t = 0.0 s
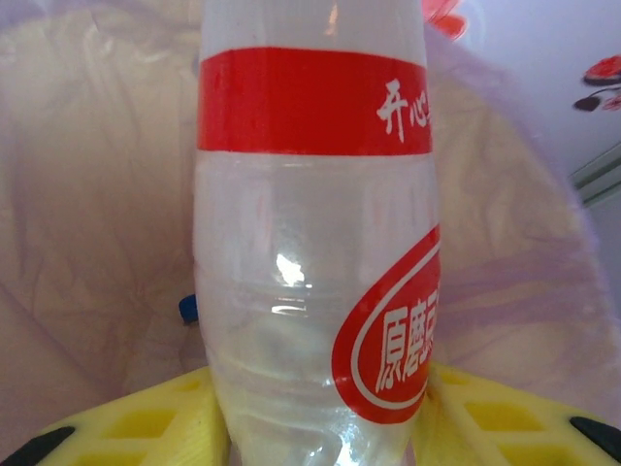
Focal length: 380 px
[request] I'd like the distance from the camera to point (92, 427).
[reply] Looks like 64 mm.
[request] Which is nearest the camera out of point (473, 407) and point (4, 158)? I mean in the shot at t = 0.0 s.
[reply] Point (473, 407), by the look of it.
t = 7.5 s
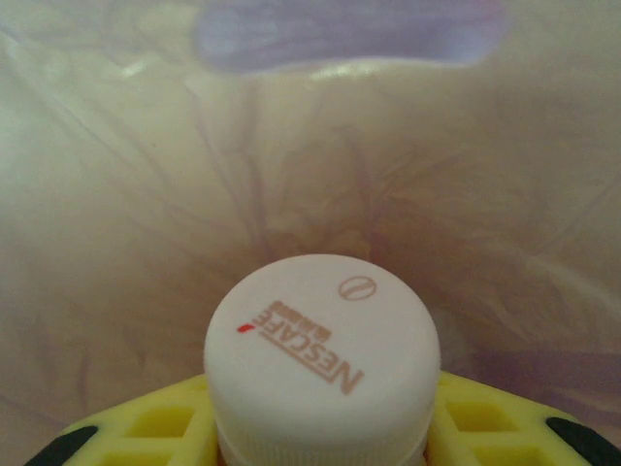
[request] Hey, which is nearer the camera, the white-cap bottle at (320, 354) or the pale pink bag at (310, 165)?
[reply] Pretty sure it's the white-cap bottle.
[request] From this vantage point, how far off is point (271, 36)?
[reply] It's 110 mm away.
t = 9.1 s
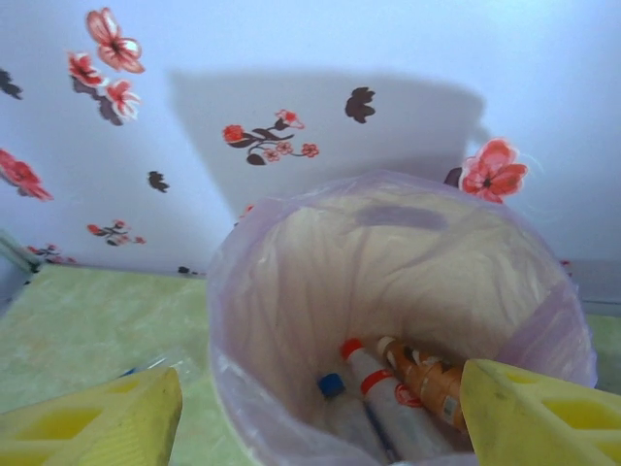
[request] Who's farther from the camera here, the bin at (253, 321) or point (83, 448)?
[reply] Looks like the bin at (253, 321).
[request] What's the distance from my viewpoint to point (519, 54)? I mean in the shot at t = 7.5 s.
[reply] About 97 mm from the camera.
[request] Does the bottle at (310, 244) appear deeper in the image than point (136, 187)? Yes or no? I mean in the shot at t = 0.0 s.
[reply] No
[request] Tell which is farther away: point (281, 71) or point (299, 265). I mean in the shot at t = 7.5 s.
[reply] Point (281, 71), I'd say.
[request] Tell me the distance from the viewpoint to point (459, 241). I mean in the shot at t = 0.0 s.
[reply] About 206 mm from the camera.
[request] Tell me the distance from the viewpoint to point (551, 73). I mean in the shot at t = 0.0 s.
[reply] Estimated at 313 mm.
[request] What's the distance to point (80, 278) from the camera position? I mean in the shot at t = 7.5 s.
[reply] Close to 151 mm.
